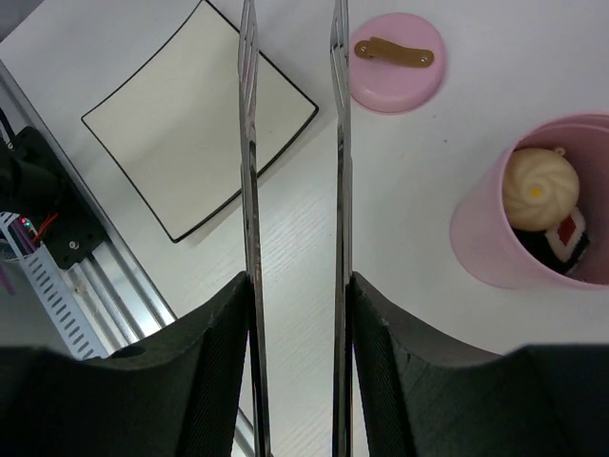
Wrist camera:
To crop this photo so the round beige bun stays in but the lid is cut off, which side should I trim from, left or right?
left
If I exchange the positions of the lid and the black-and-white roll, which way does the lid travel in this photo, right or left?
right
Turned upside down by a half turn, would the image show the white plate located at (190, 114) in its left half?
no
If the round beige bun slid sideways at a constant speed, which way, right or left, would get it out of the photo sooner?
right
